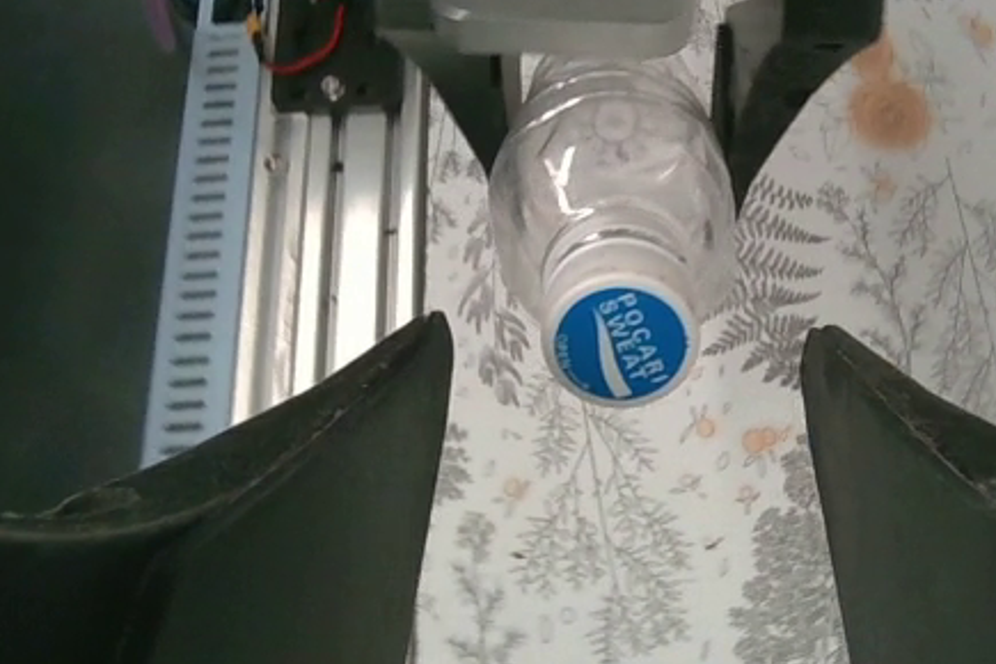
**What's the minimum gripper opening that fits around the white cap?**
The white cap: about 1.1 inches.

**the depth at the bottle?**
I'd estimate 7.7 inches.

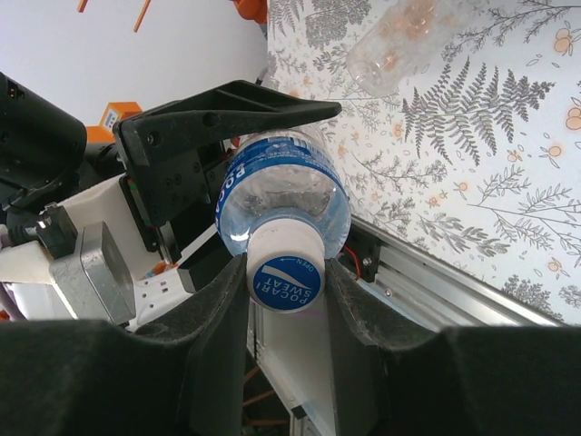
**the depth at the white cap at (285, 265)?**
I'd estimate 5.1 inches.

